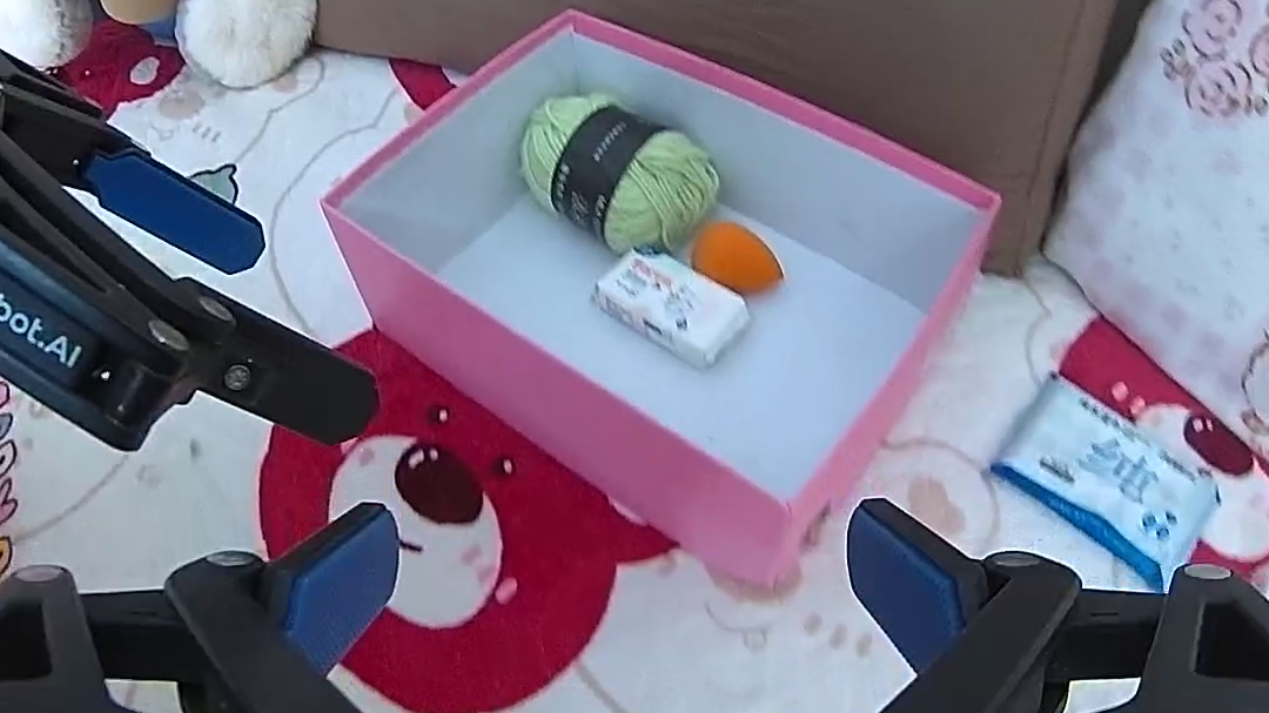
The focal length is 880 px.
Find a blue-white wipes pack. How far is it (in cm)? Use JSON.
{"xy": [1106, 482], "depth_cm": 39.6}
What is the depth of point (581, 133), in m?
0.504
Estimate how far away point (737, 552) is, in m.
0.381
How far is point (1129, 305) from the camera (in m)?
0.452
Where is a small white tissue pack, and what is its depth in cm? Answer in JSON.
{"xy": [671, 308], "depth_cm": 48.5}
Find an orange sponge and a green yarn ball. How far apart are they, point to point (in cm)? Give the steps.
Orange sponge: at (736, 253), depth ≈ 49.4 cm
Green yarn ball: at (620, 159), depth ≈ 49.3 cm
Gap across the image ≈ 8.4 cm
Depth gap = 49.4 - 49.3 = 0.1 cm
Distance = sqrt(gap across the image^2 + depth gap^2) = sqrt(8.4^2 + 0.1^2) = 8.4 cm
